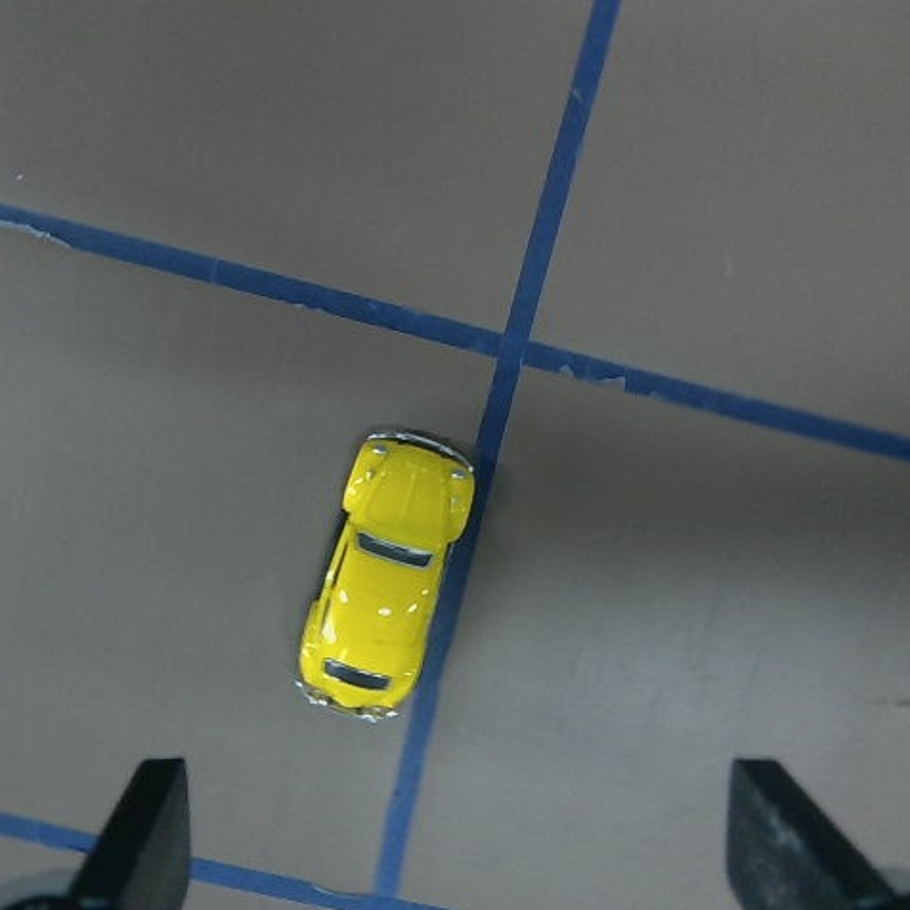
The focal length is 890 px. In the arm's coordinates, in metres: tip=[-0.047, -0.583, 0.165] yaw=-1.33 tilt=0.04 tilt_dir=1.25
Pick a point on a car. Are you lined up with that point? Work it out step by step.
Car: at (410, 488)
Going straight down, the gripper lands at: (436, 582)
Gap right in the image ≈ -0.008 m
Gap up in the image ≈ 0.033 m
Image right, in the arm's axes = (cos(yaw), sin(yaw)) = (cos(-1.33), sin(-1.33)) = (0.238, -0.971)
Image up, in the arm's axes = (-sin(yaw), cos(yaw)) = (0.971, 0.238)
Move = gap right · image right + gap up · image up = -0.008 · (0.238, -0.971) + 0.033 · (0.971, 0.238) = (0.030, 0.016) m
Goal = tip + move = (-0.047, -0.583) + (0.030, 0.016) = (-0.017, -0.567) m
Length of the move = √(0.030² + 0.016²) = 0.034 m
Lined up (within 0.02 m)? 0.034 ≥ 0.02, so no
